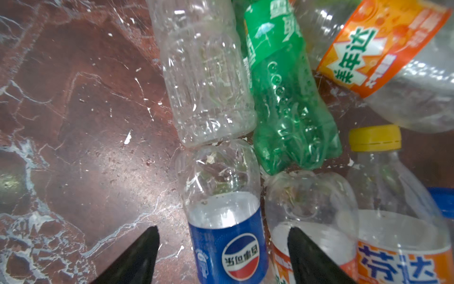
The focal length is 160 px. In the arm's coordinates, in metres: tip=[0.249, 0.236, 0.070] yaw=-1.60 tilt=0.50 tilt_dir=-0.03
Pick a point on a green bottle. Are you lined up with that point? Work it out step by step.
Green bottle: at (295, 133)
Spot straight below the gripper: (219, 231)
Error right in the picture ~ 0.045 m
Error up in the picture ~ 0.055 m
Picture right, in the arm's axes = (cos(yaw), sin(yaw)) = (cos(-1.60), sin(-1.60)) = (-0.029, -1.000)
Picture up, in the arm's axes = (-sin(yaw), cos(yaw)) = (1.000, -0.029)
Move = error right * picture right + error up * picture up = 0.045 * (-0.029, -1.000) + 0.055 * (1.000, -0.029) = (0.054, -0.047) m
New position = tip + move = (0.249, 0.236) + (0.054, -0.047) = (0.303, 0.189) m
Distance to move = sqrt(0.054**2 + (-0.047)**2) = 0.072 m
Lined up (within 0.02 m)? 0.072 >= 0.02, so no
